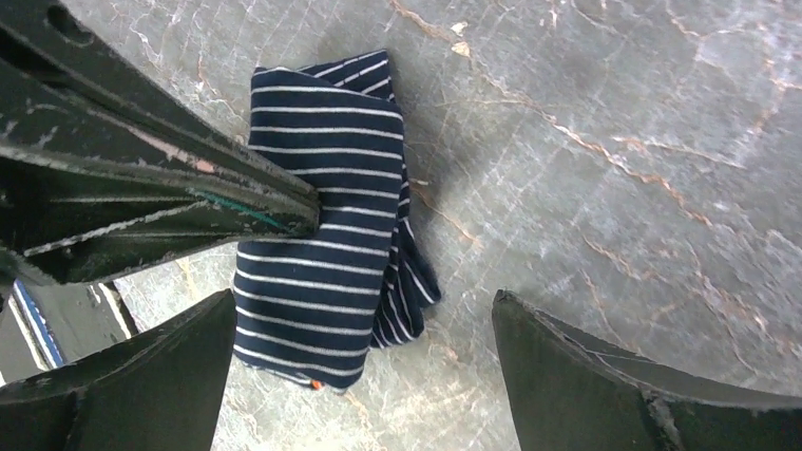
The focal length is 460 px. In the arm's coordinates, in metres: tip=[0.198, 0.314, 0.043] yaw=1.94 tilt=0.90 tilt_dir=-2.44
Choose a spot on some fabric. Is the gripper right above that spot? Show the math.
Fabric: at (336, 288)
Spot straight below the gripper: (364, 299)
Offset right in the picture ≈ -0.008 m
Offset up in the picture ≈ 0.003 m
Picture right, in the arm's axes = (cos(yaw), sin(yaw)) = (cos(1.94), sin(1.94)) = (-0.361, 0.933)
Picture up, in the arm's axes = (-sin(yaw), cos(yaw)) = (-0.933, -0.361)
Move = offset right × picture right + offset up × picture up = -0.008 × (-0.361, 0.933) + 0.003 × (-0.933, -0.361) = (0.000, -0.009) m
Target = tip + move = (0.198, 0.314) + (0.000, -0.009) = (0.198, 0.305) m
Length of the move = √(0.000² + (-0.009)²) = 0.009 m
Lined up (within 0.02 m)? 0.009 < 0.02, so yes
